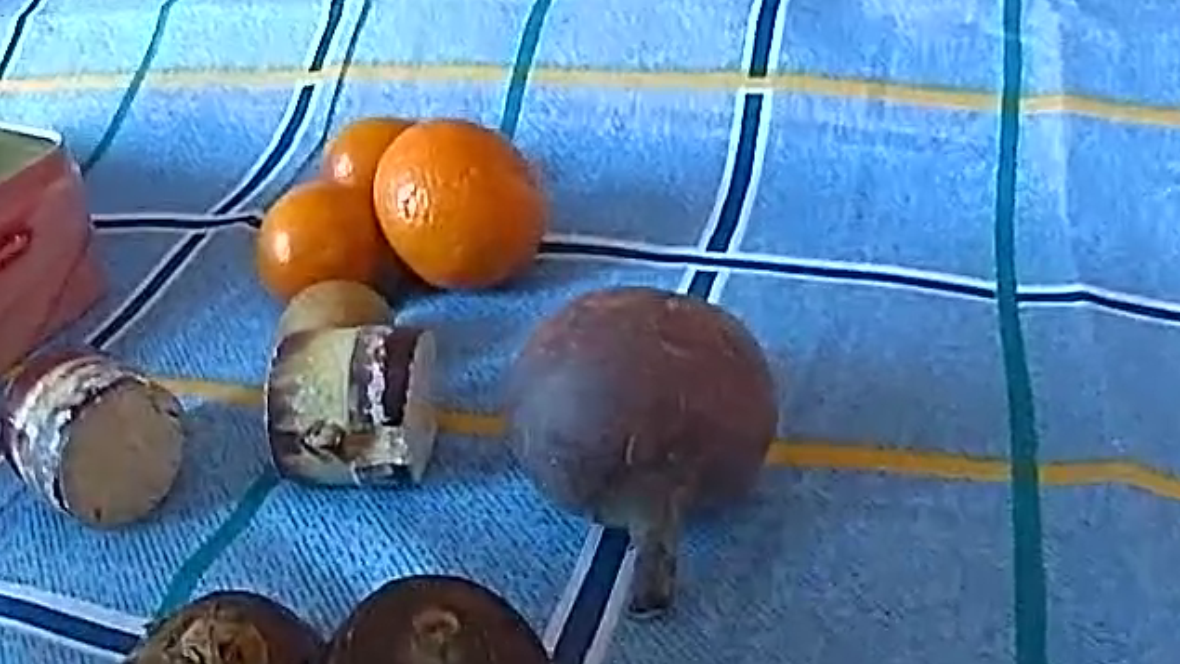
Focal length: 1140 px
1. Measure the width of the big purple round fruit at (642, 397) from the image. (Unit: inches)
1.8
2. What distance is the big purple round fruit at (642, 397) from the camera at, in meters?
0.195
